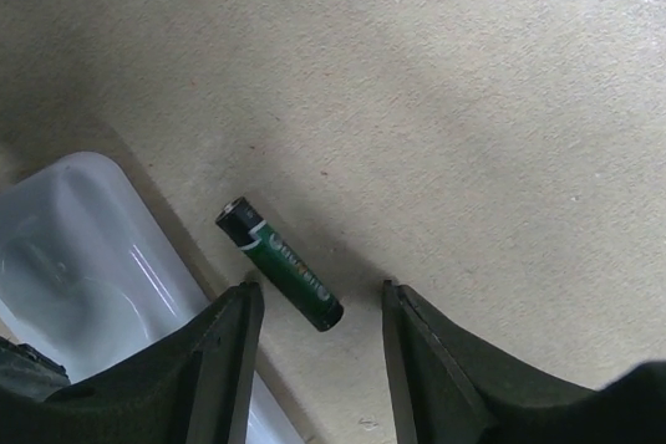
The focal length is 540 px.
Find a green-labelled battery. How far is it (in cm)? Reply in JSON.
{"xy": [257, 239], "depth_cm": 14.2}
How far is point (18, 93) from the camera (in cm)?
13.7
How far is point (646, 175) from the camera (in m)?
0.139
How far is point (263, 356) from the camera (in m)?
0.162
